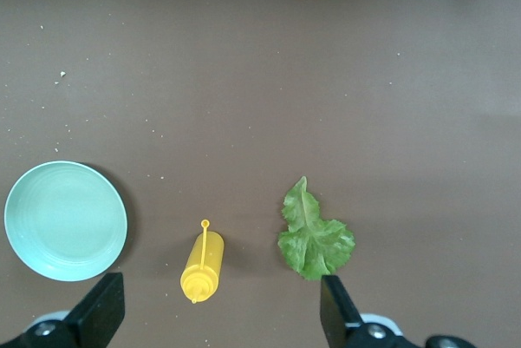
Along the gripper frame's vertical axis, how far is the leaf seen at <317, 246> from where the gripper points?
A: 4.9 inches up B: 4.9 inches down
B
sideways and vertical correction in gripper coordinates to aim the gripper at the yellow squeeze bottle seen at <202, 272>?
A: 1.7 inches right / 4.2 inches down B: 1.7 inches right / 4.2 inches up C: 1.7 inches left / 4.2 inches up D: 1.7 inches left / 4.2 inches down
D
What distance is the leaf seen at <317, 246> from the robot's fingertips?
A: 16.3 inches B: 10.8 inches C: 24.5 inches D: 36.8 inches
A
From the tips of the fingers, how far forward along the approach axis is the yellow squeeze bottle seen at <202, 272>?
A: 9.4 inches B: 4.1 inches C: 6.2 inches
A
